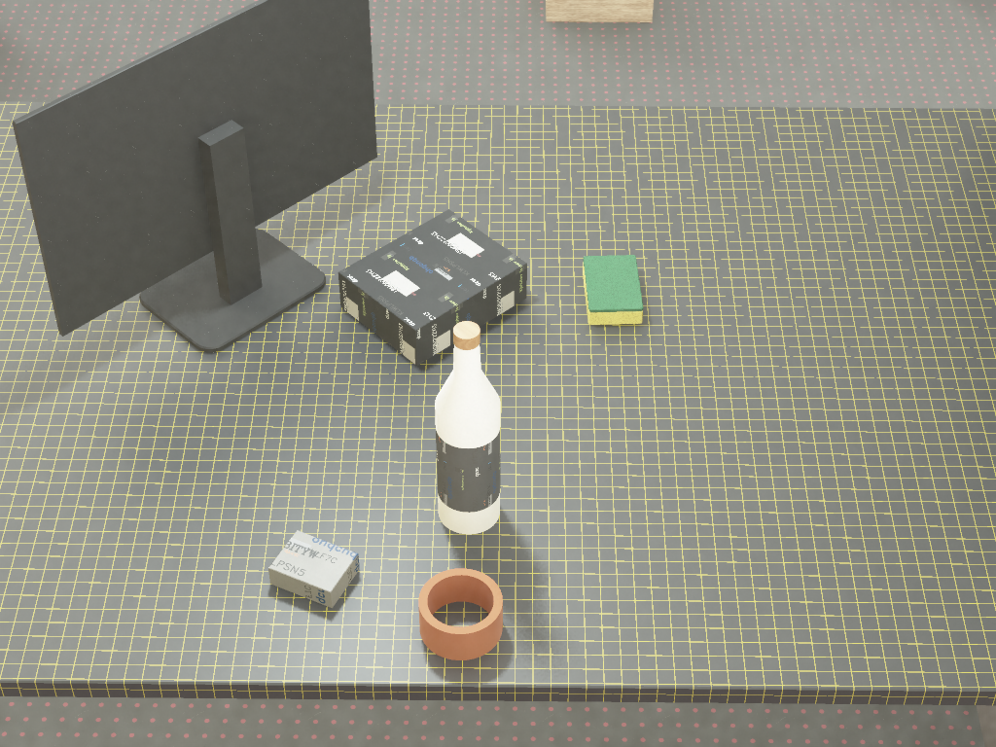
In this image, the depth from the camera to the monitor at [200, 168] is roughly 237 centimeters.
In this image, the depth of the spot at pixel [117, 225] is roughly 231 centimeters.
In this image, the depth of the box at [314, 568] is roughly 214 centimeters.
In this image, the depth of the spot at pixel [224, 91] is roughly 233 centimeters.
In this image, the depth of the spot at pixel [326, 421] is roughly 236 centimeters.
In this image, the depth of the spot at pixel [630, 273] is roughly 253 centimeters.
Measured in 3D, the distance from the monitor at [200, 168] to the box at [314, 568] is 57 centimeters.
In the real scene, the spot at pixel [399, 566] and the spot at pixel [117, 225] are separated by 57 centimeters, point to point.
